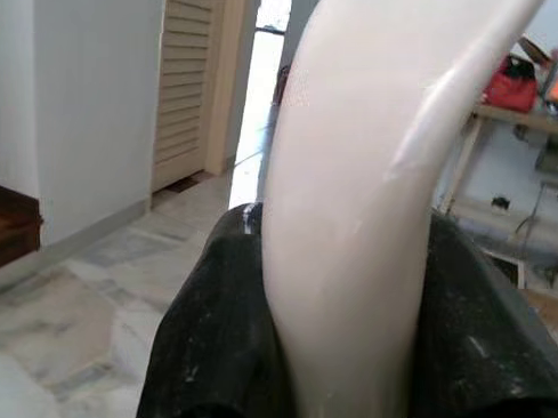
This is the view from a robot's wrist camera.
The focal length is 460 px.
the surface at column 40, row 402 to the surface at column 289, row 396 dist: 43.4 inches
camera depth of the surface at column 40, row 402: 37.8 inches
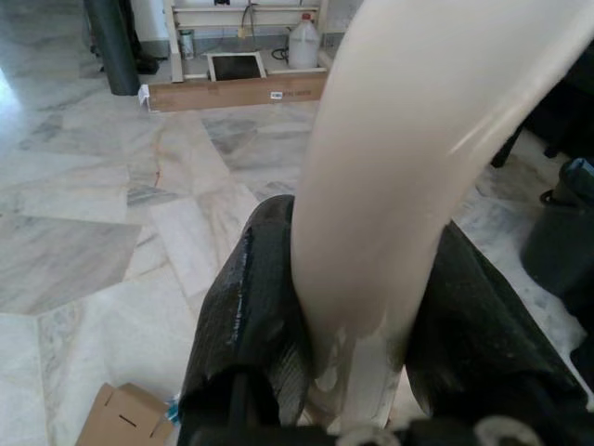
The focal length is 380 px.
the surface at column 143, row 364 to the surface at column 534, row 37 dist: 34.4 inches
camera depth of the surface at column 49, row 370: 30.2 inches
